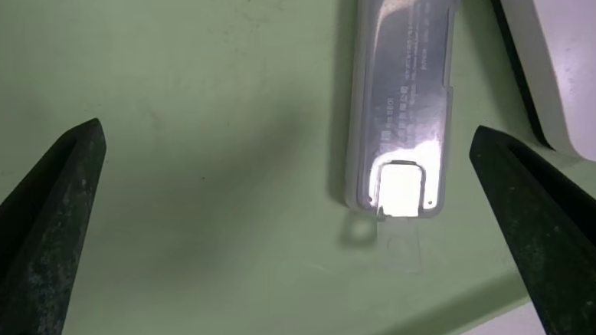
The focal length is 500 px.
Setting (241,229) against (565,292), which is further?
(241,229)

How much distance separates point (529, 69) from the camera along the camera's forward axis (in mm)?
192

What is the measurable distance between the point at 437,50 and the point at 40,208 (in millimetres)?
148

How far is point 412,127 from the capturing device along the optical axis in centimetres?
18.6

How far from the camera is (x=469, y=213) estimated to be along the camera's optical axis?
0.21 meters

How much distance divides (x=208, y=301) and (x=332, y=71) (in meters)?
0.10

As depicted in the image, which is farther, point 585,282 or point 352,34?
point 352,34

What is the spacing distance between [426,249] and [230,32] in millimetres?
117

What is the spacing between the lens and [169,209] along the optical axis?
189 mm

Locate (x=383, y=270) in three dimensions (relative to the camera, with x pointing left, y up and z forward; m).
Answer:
(-0.034, -0.041, 0.204)

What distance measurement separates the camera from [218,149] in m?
0.19

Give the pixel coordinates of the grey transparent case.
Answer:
[407, 53]

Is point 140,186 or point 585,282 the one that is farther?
point 140,186

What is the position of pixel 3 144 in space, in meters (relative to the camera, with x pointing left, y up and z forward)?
(0.112, 0.009, 0.177)

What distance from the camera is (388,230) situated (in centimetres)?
20.3

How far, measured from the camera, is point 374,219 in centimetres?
20.2

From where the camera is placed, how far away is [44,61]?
7.00 inches

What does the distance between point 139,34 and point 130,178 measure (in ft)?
0.18
